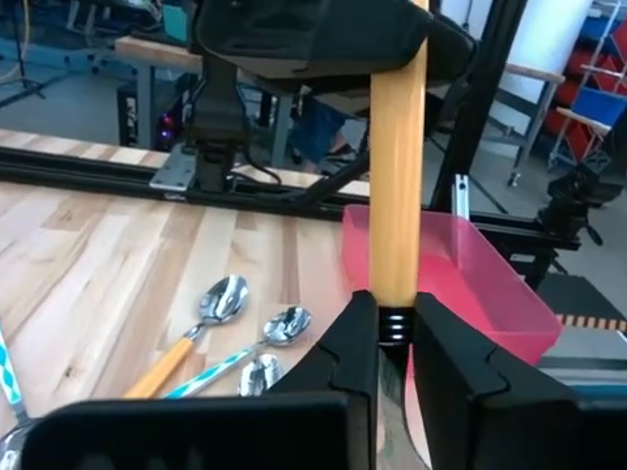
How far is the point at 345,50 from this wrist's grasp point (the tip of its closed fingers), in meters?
0.069

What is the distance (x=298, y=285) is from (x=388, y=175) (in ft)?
1.361

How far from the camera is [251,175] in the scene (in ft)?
2.471

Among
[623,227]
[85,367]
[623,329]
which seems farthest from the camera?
[623,227]

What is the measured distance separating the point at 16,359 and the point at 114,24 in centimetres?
460.2

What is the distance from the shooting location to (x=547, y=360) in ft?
5.858

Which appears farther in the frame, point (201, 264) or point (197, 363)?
point (201, 264)

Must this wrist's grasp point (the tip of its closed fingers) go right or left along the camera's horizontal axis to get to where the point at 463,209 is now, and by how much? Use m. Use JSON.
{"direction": "right", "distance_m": 0.207}

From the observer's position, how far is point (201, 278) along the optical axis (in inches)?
19.20

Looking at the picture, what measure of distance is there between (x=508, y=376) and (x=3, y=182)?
71.0 cm

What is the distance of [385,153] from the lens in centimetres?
9.9

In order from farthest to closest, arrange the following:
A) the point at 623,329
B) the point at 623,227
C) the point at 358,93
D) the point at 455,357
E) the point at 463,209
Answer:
the point at 623,227 > the point at 623,329 > the point at 463,209 > the point at 358,93 > the point at 455,357

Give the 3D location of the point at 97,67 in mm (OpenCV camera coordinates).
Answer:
(-2027, -1587, 4201)

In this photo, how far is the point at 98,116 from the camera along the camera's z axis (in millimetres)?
3305

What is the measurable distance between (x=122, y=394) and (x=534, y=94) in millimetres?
4182

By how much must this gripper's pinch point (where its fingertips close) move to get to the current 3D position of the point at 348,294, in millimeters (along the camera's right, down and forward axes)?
(21, 51, 396)

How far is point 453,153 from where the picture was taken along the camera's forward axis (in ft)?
2.091

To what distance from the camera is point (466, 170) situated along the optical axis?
64.9cm

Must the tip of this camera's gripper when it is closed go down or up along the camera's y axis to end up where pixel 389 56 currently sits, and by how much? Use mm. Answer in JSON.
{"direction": "up", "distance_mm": 63}

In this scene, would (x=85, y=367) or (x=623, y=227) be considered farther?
(x=623, y=227)

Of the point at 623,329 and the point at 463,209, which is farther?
the point at 623,329

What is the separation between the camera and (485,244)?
536mm

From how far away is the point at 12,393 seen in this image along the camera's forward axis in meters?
0.325

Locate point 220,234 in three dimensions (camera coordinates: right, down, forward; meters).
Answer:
(-0.123, -0.001, 0.580)

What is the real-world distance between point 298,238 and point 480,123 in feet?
1.047

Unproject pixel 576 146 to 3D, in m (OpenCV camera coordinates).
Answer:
(2.557, -0.861, 3.863)

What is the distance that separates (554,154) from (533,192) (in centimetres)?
74.8
